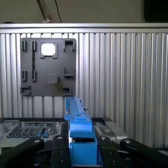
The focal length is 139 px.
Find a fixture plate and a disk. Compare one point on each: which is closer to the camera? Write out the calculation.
Fixture plate: pixel (48, 59), depth ≈ 51.6 cm
Disk: pixel (77, 119), depth ≈ 13.1 cm
Depths: 13.1 < 51.6
Answer: disk
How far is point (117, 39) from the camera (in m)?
0.528
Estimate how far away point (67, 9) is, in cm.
131.5
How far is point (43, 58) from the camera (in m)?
0.514
